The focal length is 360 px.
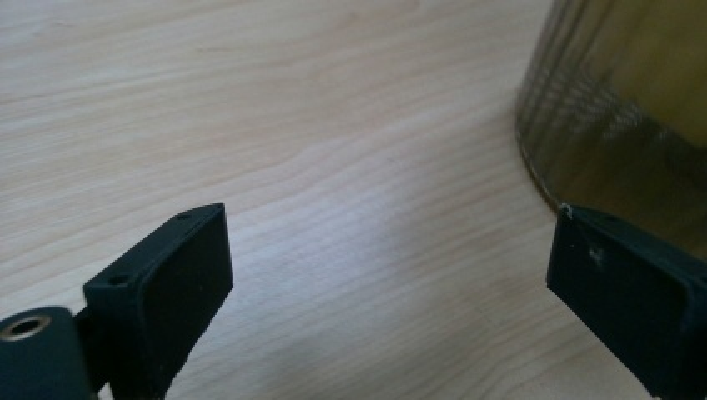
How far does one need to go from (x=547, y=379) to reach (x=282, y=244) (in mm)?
103

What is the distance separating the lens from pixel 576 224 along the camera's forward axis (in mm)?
84

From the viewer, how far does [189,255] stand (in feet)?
0.245

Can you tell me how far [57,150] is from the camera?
169mm

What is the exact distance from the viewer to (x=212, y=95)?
188 mm

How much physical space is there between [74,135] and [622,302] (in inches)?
8.71

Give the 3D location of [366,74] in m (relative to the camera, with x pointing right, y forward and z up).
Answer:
(0.006, 0.196, 0.069)

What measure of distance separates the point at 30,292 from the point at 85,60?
138 mm

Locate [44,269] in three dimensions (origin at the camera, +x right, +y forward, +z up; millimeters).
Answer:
(-119, 138, -26)

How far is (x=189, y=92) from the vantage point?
189mm

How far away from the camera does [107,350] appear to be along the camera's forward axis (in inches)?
2.37

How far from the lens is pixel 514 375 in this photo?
11.7 centimetres

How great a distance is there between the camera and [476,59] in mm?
203

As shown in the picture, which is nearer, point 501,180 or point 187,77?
point 501,180

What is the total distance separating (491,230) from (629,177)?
4.9 centimetres

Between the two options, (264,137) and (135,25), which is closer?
(264,137)

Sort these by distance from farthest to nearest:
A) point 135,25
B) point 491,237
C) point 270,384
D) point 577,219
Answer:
point 135,25 → point 491,237 → point 270,384 → point 577,219
